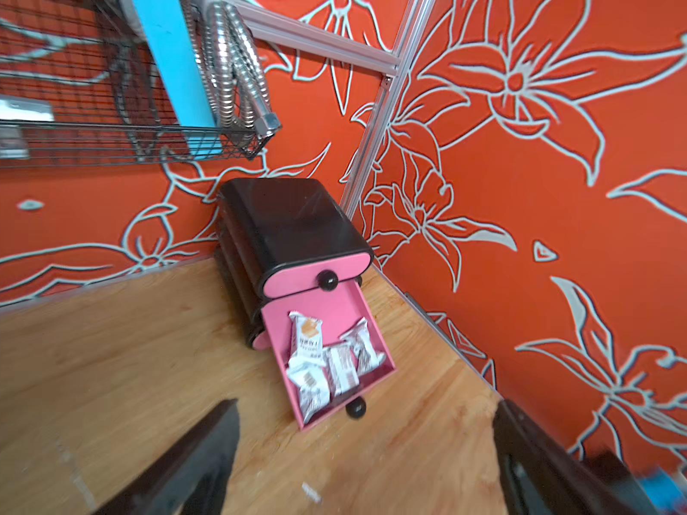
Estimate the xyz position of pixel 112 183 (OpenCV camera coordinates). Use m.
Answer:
(-0.327, -0.099, 0.431)

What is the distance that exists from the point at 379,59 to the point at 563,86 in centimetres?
32.6

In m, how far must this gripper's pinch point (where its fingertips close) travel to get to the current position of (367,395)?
0.425

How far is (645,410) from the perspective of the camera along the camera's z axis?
446mm

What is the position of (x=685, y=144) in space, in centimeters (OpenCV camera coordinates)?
(44.4, -13.7, 34.1)

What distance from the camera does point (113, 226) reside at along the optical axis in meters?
0.466

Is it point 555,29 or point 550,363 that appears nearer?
point 555,29

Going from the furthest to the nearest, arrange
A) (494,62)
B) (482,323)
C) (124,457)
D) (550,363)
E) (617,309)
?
(482,323), (550,363), (494,62), (617,309), (124,457)

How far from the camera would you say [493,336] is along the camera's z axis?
2.010ft

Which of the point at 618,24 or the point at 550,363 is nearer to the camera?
the point at 618,24

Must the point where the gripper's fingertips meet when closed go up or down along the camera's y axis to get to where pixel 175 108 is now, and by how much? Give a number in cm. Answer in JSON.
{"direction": "up", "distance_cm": 17.9}

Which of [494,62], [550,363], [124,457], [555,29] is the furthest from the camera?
[550,363]

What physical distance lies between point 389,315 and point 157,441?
0.429 meters

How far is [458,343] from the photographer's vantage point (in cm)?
68.2

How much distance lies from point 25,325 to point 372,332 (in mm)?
477

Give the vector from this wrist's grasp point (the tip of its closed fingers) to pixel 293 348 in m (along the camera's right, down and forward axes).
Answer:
(-0.076, 0.073, 0.324)

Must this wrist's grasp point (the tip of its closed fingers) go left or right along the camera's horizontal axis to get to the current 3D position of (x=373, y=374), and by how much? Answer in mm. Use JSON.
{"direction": "right", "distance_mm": 43}

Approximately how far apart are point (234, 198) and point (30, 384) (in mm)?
318

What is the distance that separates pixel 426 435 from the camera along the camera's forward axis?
467 millimetres

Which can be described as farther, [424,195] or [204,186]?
[424,195]

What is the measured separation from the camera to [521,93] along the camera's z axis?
0.464 m

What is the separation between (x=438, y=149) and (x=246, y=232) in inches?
16.81

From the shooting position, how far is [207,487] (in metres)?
0.087

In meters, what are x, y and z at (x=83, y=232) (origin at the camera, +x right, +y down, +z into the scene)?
(-0.376, -0.034, 0.444)

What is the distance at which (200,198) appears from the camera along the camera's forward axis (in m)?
0.532

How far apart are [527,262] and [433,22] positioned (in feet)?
1.548

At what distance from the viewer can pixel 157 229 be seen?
0.512 metres
